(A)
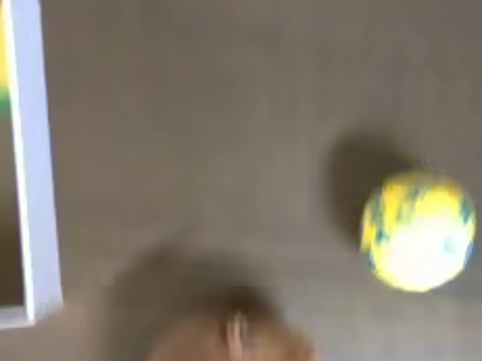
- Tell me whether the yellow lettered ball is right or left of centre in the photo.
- Right
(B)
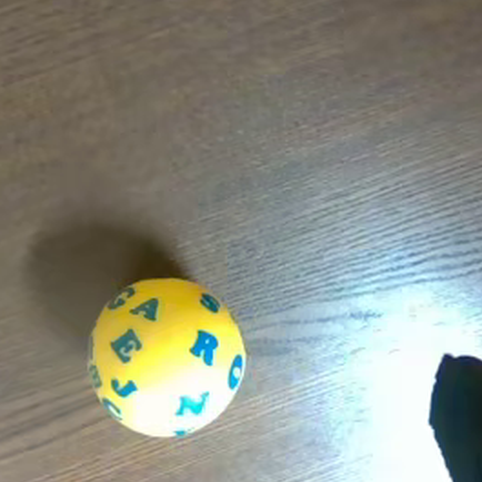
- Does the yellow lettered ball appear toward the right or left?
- Left
